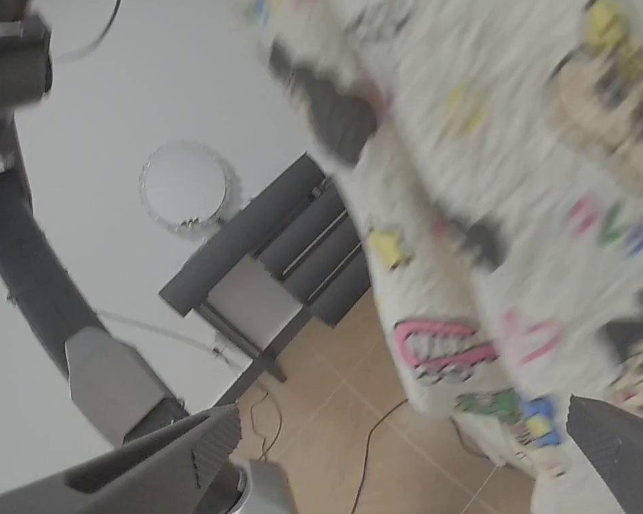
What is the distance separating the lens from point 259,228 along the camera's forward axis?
1.704 meters

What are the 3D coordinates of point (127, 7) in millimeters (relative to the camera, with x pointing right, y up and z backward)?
(-1257, 1460, -1739)

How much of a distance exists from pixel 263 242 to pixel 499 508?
1427 mm

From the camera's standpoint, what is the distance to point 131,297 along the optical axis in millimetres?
1790

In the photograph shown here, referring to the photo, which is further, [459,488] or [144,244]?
[144,244]

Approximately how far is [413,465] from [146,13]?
2585 mm

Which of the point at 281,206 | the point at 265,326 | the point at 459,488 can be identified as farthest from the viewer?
the point at 265,326

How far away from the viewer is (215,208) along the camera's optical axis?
6.350 ft

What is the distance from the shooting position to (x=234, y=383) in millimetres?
1965

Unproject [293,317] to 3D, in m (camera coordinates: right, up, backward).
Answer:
(-0.169, -0.351, -2.058)

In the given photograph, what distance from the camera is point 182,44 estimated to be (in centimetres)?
185.1

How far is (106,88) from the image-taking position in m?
1.759

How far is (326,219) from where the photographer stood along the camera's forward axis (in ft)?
5.877

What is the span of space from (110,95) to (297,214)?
1.299m

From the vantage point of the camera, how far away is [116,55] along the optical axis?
1758 mm

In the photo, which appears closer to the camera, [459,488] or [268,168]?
[459,488]

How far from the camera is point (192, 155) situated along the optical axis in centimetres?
188.8

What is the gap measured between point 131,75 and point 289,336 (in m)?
1.769

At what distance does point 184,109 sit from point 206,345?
131.6cm

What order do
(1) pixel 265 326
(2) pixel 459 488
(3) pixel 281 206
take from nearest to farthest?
(2) pixel 459 488
(3) pixel 281 206
(1) pixel 265 326

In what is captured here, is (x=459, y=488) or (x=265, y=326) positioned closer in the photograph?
(x=459, y=488)

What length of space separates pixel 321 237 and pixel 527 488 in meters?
1.430

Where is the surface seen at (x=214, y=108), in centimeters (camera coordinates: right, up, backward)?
(-64.1, 84.2, -192.9)
